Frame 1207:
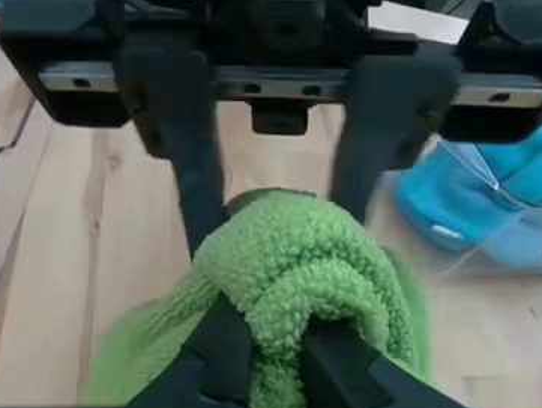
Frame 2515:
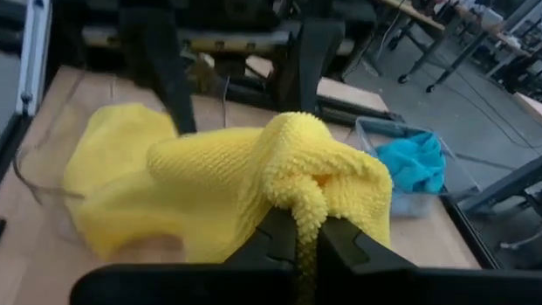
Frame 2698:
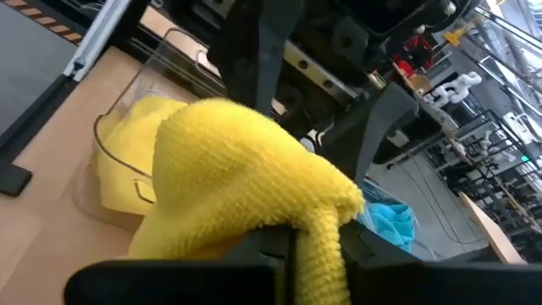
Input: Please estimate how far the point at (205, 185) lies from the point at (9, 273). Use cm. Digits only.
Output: 22.7
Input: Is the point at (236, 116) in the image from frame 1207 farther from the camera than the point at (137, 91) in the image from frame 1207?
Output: yes
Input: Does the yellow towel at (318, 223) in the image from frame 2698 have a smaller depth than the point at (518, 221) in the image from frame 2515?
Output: yes
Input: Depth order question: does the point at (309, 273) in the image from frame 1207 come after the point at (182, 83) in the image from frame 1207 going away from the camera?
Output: no
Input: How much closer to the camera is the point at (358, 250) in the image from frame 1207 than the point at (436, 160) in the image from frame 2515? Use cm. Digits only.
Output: 42.2
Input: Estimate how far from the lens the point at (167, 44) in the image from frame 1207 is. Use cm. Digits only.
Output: 14.5
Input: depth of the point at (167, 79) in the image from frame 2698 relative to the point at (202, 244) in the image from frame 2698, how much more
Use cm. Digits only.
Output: 36.6
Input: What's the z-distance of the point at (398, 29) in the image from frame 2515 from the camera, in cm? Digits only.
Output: 368.7
